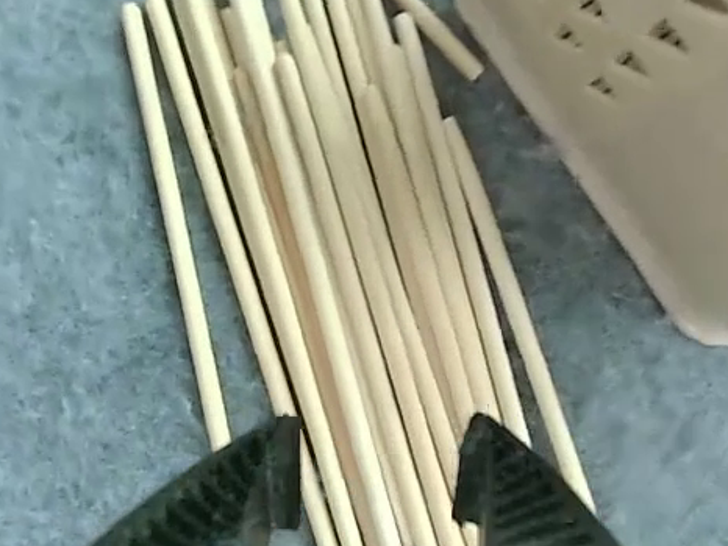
* **distance from camera to the spot at pixel (27, 5):** 20.0 cm.
* **the spot at pixel (242, 248) distance from lens:** 19.6 cm.
* **the spot at pixel (27, 5) to the spot at pixel (397, 202) dist:** 11.8 cm.
